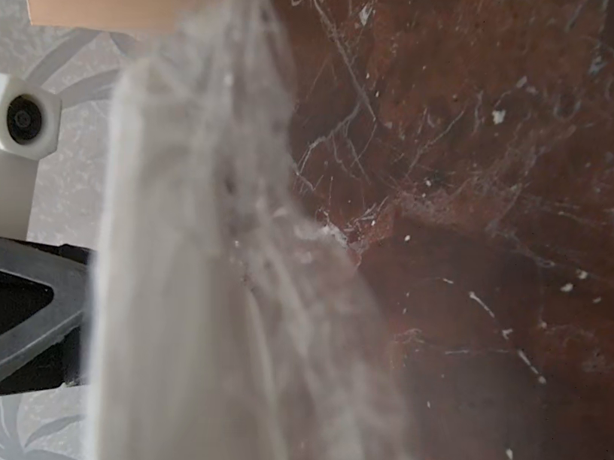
**Question:** What is the Euclidean distance between the spot at pixel 605,289 and the spot at pixel 342,204?
[a] 12 centimeters [b] 8 centimeters [c] 16 centimeters
**Answer:** c

**Question:** What's the distance between the spot at pixel 20,425 and the spot at pixel 38,39?
[a] 48 centimeters [b] 92 centimeters
**Answer:** a

**Question:** Of the spot at pixel 13,172 and the spot at pixel 20,425, which has the smaller depth?
[a] the spot at pixel 13,172 [b] the spot at pixel 20,425
**Answer:** a

**Question:** How far away from the viewer does the spot at pixel 342,204 sit?
[a] 30 centimeters [b] 4 centimeters [c] 16 centimeters [d] 8 centimeters
**Answer:** a

